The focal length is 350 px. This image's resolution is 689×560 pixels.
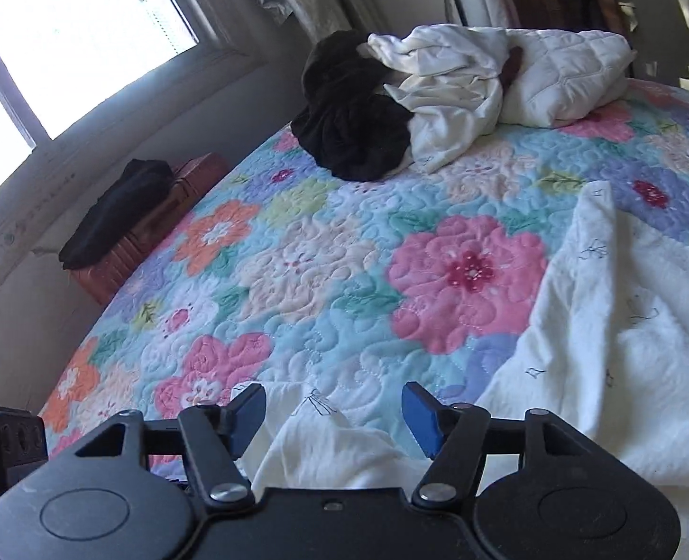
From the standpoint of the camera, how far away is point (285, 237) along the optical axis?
0.448 metres

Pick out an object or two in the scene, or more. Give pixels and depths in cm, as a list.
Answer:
- bedspread (327, 276): 36.8 cm
- black clothes (351, 119): 52.1 cm
- pillow (568, 77): 38.7 cm

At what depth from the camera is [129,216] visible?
615mm

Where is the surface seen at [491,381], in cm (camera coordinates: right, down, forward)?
(10.0, 6.7, 21.8)

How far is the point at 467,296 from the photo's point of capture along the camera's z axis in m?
0.285

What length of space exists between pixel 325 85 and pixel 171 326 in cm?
46.3

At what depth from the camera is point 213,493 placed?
51mm

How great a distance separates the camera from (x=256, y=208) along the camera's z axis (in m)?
0.558

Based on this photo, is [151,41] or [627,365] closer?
[627,365]

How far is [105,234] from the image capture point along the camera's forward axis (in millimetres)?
578

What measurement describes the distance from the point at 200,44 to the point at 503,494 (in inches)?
55.16

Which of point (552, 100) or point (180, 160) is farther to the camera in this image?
point (180, 160)

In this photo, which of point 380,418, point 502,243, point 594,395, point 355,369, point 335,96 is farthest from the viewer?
point 335,96

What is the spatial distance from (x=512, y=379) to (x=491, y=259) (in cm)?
13.1

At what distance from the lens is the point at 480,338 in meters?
0.252

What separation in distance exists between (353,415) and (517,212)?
0.258 meters

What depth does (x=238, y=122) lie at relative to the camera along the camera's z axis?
109.8 cm

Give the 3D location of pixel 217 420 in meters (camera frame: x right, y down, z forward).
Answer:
(-0.035, 0.039, 0.088)
